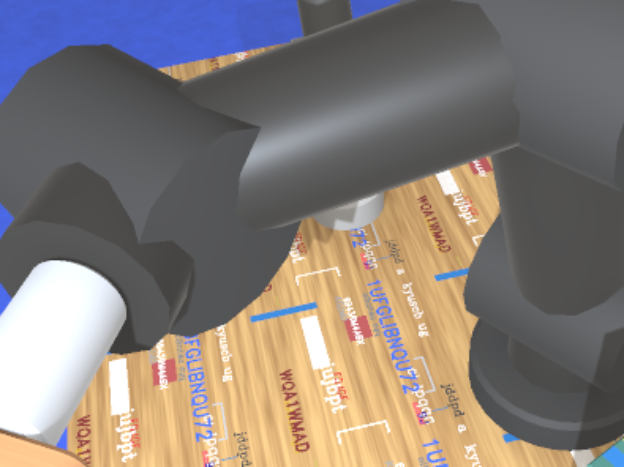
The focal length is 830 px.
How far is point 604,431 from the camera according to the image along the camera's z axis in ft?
1.88

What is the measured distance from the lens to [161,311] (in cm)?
33.0

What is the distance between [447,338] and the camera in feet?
2.20

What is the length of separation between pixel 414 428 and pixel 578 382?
0.405 ft

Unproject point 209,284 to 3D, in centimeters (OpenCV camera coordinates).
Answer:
(-4.5, 2.3, 36.2)

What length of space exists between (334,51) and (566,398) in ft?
1.14

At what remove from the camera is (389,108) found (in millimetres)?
338

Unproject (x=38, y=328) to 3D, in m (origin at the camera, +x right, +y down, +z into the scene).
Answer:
(-0.098, 0.034, 0.295)

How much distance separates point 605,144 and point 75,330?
0.697 feet

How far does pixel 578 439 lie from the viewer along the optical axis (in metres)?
0.57

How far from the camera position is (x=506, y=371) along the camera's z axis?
60.1 cm

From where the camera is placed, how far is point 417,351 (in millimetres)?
664

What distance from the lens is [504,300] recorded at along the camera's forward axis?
542 mm

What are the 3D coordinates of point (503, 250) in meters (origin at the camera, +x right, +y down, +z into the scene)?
(0.124, 0.011, 0.539)

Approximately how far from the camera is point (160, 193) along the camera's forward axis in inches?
12.39
